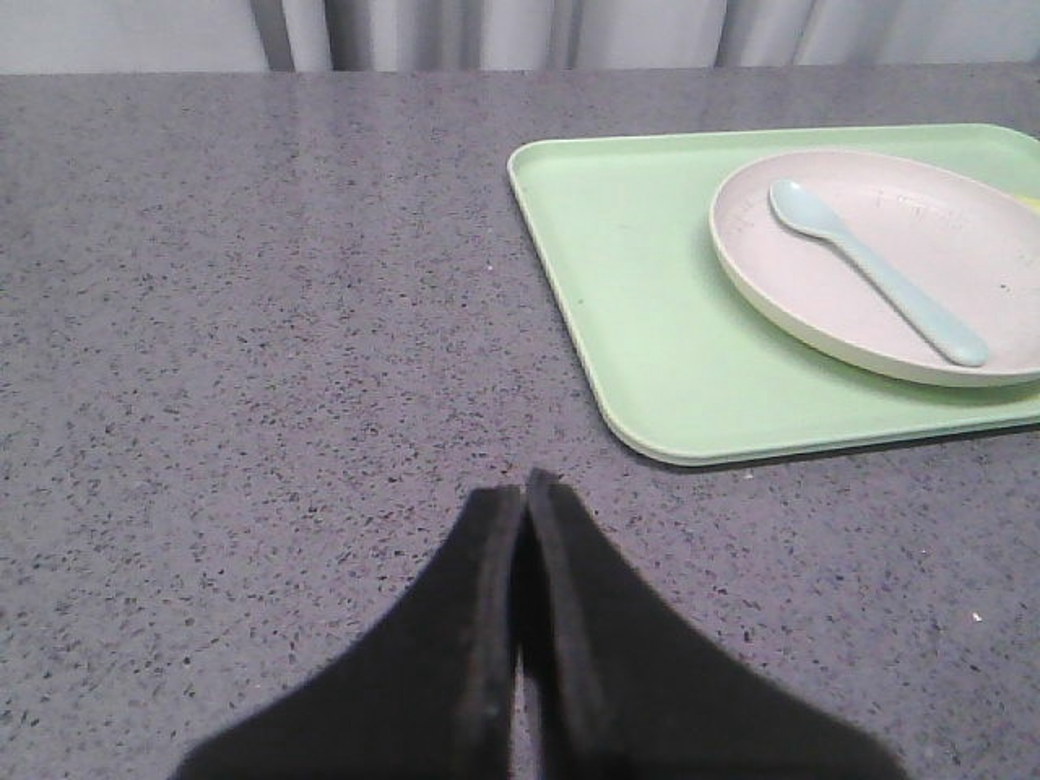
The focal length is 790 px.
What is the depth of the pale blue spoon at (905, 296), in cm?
44.1
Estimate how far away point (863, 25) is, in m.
0.672
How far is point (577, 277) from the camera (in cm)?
41.8
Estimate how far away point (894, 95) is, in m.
0.631
